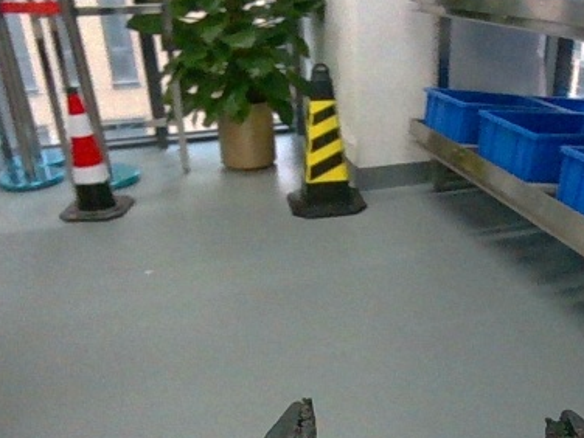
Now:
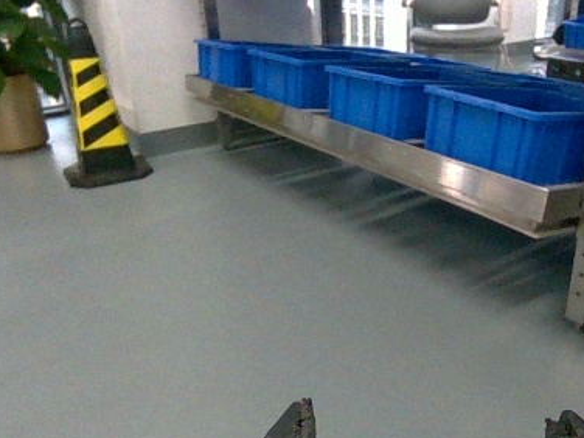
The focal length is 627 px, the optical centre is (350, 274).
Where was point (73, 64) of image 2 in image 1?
[312, 104]
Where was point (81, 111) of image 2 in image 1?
[312, 146]
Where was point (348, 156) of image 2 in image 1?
[573, 242]
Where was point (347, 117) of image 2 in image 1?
[577, 203]
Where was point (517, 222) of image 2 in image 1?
out of view
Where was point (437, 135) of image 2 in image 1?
out of view
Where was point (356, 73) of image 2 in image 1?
out of view
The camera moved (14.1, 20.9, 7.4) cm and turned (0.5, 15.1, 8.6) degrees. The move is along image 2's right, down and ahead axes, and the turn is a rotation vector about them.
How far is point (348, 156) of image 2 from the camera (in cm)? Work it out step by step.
Match in image 1: (573, 242)
Lens distortion: small
Without the rotation = (573, 242) rotated by (-0.5, -15.1, -8.6) degrees = (393, 230)
Shift in y = 230 − 156 = 74 px
Pixels from centre = 230 − 274 = -44 px
Depth = (focal length × move down − pixels from centre × move ahead) ÷ shift = (627 × 20.9 − (-44) × 7.4) ÷ 74 = (13104.3 − (-325.6)) ÷ 74 = 13429.9 ÷ 74 = 181.5 cm
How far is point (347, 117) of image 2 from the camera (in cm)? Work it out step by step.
Match in image 1: (577, 203)
Lens distortion: small
Without the rotation = (577, 203) rotated by (-0.5, -15.1, -8.6) degrees = (391, 193)
Shift in y = 193 − 117 = 76 px
Pixels from centre = 193 − 274 = -81 px
Depth = (focal length × move down − pixels from centre × move ahead) ÷ shift = (627 × 20.9 − (-81) × 7.4) ÷ 76 = (13104.3 − (-599.4)) ÷ 76 = 13703.7 ÷ 76 = 180.3 cm
